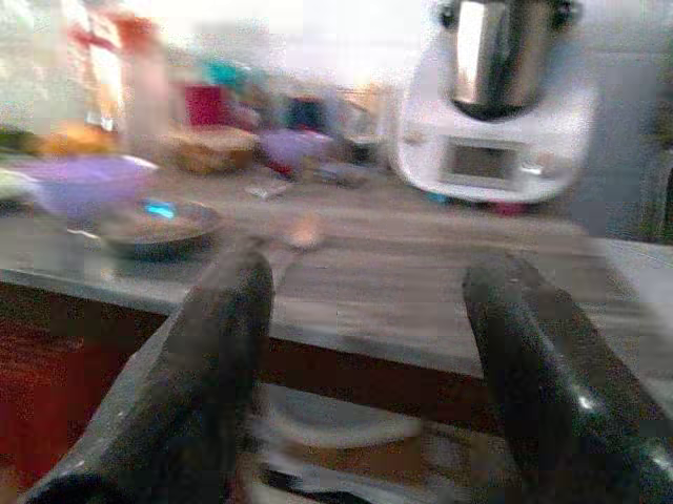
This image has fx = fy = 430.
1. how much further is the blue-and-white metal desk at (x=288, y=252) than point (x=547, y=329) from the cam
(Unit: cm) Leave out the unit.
Can't see any blue-and-white metal desk
2. Who is nearer to the camera, the grey wooden counter at (x=421, y=289) or point (x=285, y=209)?
grey wooden counter at (x=421, y=289)
3. Is point (x=281, y=97) nearer than 120 centimetres to the camera or not? Return a boolean.
True
4. Find the white kitchen machine. Give the pixel, then the depth in cm.
(x=495, y=100), 64 centimetres
